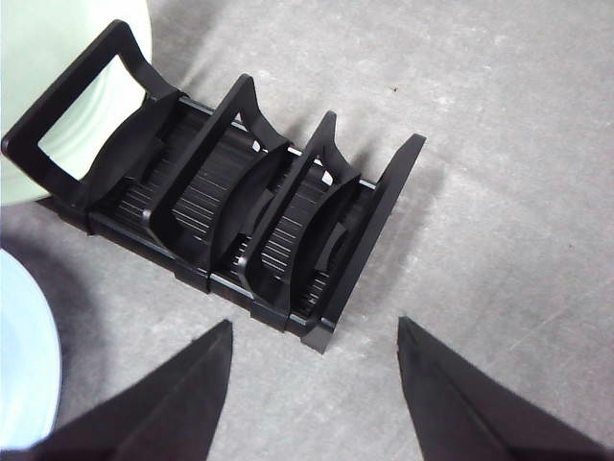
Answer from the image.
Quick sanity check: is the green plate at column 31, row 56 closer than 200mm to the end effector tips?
No
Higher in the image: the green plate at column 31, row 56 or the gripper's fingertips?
The green plate at column 31, row 56 is higher in the image.
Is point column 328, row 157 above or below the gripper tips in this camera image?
In the camera image, point column 328, row 157 is above the gripper tips.
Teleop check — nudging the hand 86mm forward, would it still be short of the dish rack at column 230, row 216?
Yes
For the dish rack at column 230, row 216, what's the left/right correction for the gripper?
The left/right gap between the gripper fingers and the dish rack at column 230, row 216 measures 52mm to the left.
